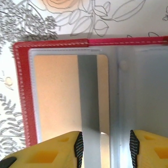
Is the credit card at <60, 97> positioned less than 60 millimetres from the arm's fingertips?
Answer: Yes.
